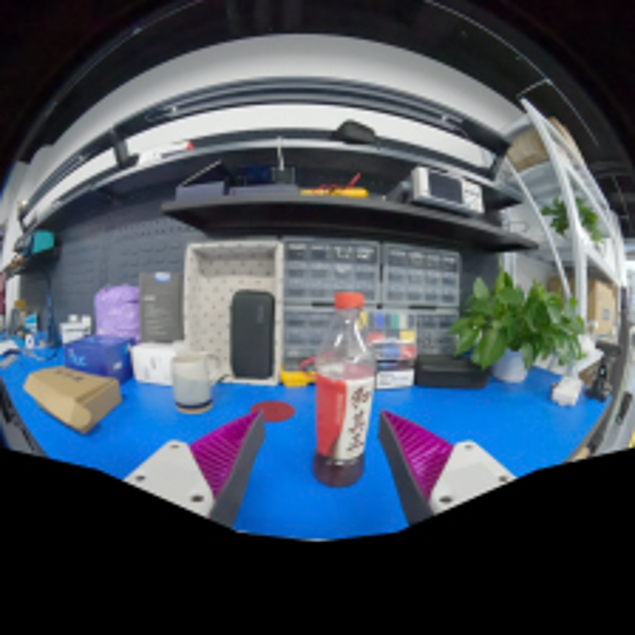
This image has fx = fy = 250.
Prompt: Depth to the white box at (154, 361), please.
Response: 50 cm

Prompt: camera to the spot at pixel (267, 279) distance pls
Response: 64 cm

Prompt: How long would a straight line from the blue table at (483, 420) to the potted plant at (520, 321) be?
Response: 30 cm

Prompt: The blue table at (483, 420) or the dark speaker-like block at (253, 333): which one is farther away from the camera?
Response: the dark speaker-like block

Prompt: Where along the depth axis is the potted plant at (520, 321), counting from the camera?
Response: 49 cm

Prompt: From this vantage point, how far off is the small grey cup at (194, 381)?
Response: 39 cm

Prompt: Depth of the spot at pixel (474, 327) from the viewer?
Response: 58 cm

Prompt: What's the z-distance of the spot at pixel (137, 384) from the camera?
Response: 48 cm

